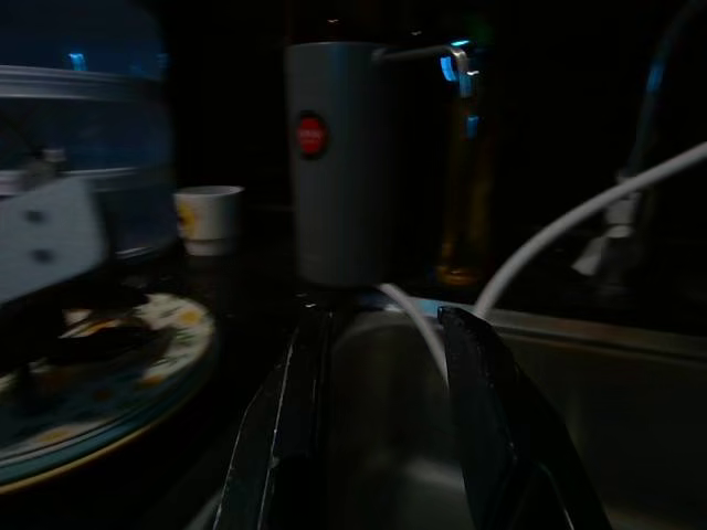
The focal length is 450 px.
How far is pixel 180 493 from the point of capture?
229 millimetres

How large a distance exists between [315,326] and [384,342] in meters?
0.379

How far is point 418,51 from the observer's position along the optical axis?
40.2 centimetres

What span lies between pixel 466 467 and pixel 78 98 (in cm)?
56.9

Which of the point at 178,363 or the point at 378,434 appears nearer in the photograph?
the point at 178,363

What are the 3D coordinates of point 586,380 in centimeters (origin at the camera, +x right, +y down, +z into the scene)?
(22.7, 11.8, 42.6)

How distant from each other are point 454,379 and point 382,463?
42.1 cm

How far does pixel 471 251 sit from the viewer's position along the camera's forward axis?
49.8 centimetres

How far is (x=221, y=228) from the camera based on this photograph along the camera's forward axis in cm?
57.9

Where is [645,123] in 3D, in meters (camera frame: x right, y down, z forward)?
(0.271, -0.123, 0.405)

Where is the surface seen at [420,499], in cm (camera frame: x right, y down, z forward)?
(7.3, 25.0, 45.8)

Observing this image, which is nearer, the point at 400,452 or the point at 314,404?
the point at 314,404

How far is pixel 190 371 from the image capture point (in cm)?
27.7

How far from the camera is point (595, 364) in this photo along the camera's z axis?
42.1 cm

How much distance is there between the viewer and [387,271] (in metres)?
0.504

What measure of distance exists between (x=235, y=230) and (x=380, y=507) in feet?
1.215

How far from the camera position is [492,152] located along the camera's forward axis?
456 millimetres

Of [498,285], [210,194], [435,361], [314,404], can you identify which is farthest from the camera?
[210,194]

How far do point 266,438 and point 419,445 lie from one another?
47.0 centimetres

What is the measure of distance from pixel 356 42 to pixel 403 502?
1.505 ft

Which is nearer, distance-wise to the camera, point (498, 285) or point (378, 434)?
point (498, 285)

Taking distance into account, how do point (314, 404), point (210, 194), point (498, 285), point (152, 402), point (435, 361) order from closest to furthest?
point (314, 404)
point (152, 402)
point (498, 285)
point (435, 361)
point (210, 194)

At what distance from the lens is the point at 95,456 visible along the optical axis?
0.217m
